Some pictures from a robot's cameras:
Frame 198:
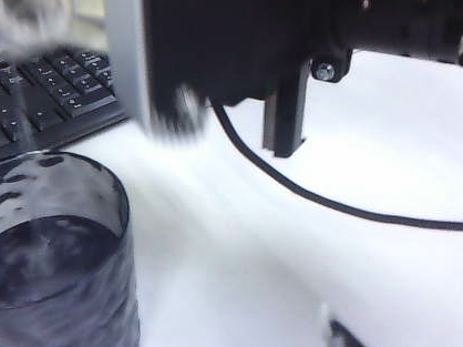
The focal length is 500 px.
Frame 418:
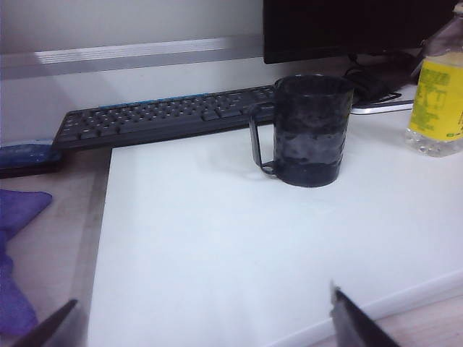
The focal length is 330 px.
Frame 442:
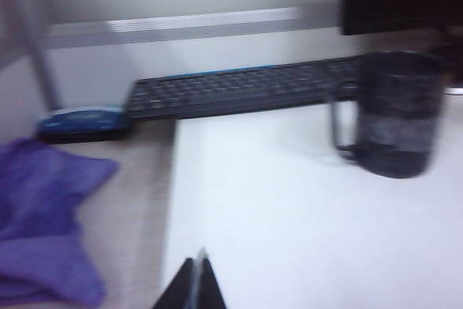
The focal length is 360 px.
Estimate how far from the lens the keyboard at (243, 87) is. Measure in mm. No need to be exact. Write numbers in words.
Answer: five hundred millimetres
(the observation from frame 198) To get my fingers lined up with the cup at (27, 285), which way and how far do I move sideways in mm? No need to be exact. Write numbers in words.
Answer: left sixty-three millimetres
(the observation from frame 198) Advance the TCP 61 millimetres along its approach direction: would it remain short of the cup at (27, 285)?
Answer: yes
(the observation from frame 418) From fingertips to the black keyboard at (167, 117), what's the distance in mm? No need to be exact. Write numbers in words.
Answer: four hundred eleven millimetres
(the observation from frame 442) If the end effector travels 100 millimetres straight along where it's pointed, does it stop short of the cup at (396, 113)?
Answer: yes
